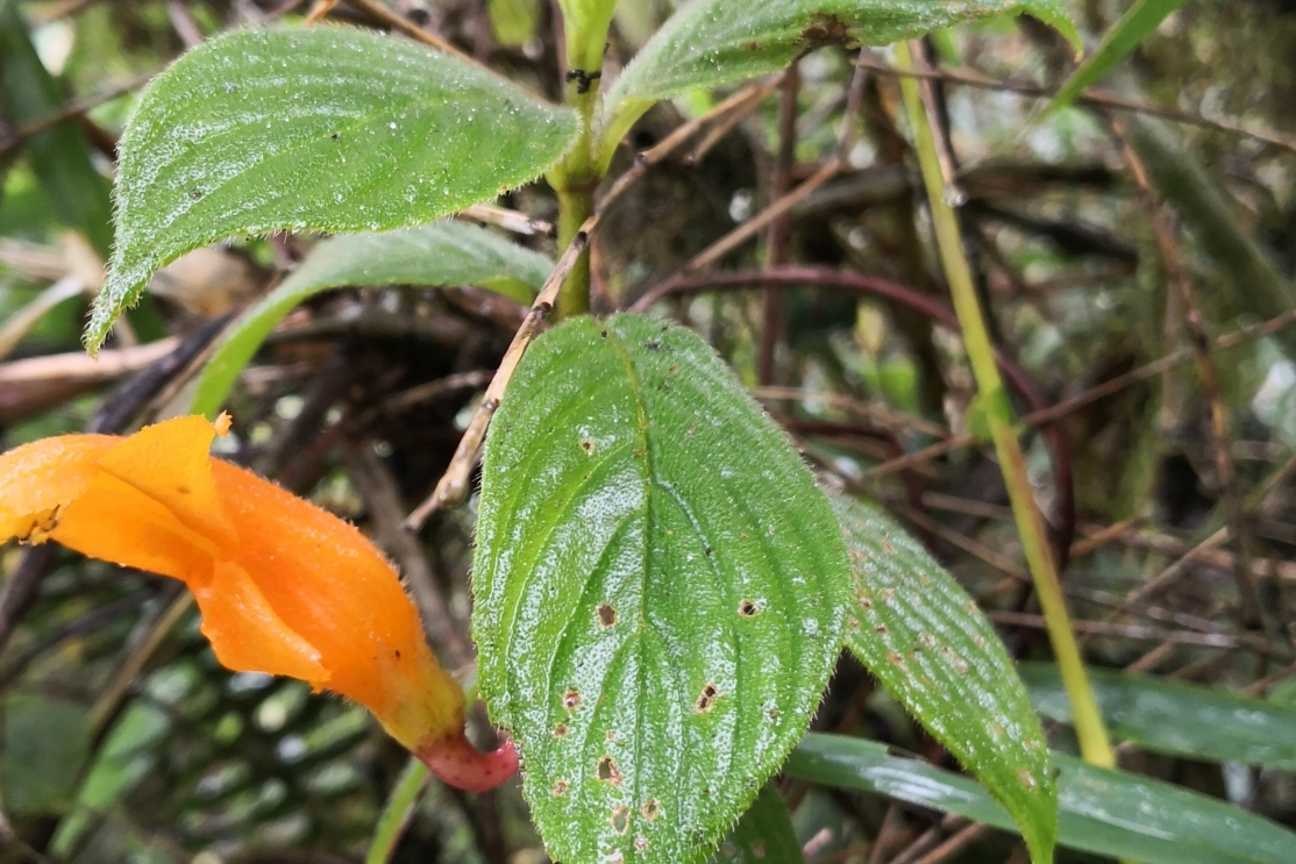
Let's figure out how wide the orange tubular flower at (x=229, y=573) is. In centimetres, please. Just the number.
2.1
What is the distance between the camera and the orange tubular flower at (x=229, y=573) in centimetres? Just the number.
21.1
